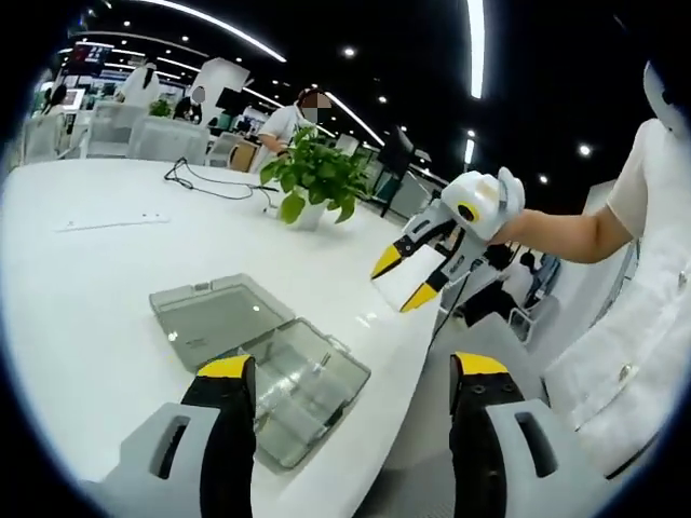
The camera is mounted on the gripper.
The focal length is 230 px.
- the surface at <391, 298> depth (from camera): 0.271 meters
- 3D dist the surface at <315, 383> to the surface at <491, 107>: 3.996 meters
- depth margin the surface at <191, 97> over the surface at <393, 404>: 1.981 meters
